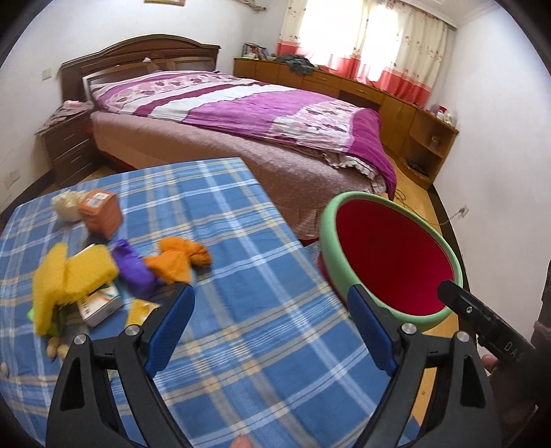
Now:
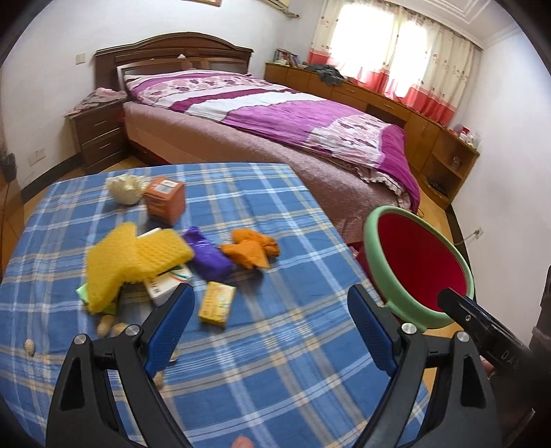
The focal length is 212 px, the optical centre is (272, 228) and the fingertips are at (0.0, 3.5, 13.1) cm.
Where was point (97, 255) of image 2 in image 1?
[39, 278]
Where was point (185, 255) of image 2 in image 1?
[109, 272]
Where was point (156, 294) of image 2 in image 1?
[87, 315]
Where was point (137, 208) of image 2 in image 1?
[80, 224]
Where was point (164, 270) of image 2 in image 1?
[92, 289]
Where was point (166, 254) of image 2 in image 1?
[91, 273]
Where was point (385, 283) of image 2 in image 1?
[345, 284]
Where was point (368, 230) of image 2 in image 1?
[324, 221]
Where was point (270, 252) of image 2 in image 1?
[198, 262]
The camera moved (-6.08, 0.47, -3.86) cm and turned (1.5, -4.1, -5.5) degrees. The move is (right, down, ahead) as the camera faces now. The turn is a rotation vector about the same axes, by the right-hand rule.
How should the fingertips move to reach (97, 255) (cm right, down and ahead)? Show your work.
Match in image 1: (39, 278)
Lens distortion: too large to triangulate
Depth ≈ 16.7 cm
Right of the camera ≈ -18.7 cm
Down from the camera ≈ 2.9 cm
Offset = (right, down, depth) - fingertips = (-18.7, 2.9, 16.7) - (0.0, 3.5, 13.1) = (-18.7, -0.6, 3.6) cm
Between the fingers? no
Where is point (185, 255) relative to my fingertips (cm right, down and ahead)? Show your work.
Match in image 1: (109, 272)
Lens distortion: too large to triangulate
Depth ≈ 20.6 cm
Right of the camera ≈ -9.1 cm
Down from the camera ≈ 2.8 cm
Offset = (right, down, depth) - fingertips = (-9.1, 2.8, 20.6) - (0.0, 3.5, 13.1) = (-9.1, -0.7, 7.5) cm
Between the fingers? no
